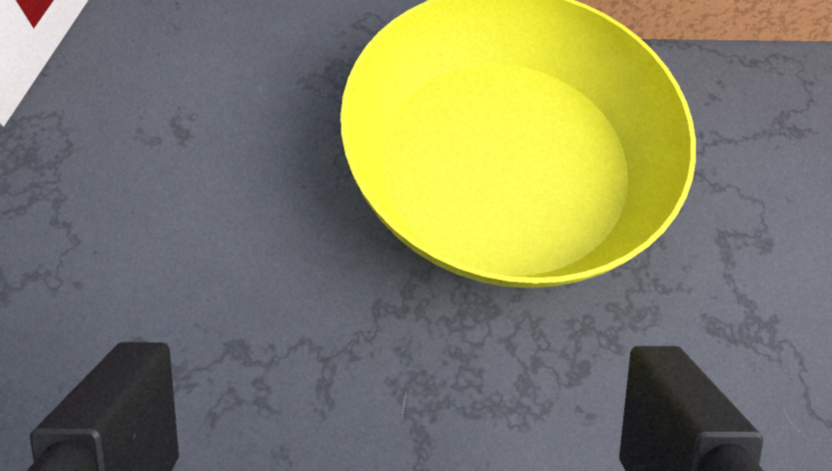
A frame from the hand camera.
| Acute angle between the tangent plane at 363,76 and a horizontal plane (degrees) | 75 |
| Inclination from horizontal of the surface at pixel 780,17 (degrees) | 90 |
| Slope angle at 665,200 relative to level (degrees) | 70 |
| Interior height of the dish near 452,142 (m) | 0.022 |
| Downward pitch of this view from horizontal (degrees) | 64 |
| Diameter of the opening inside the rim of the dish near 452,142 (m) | 0.094 |
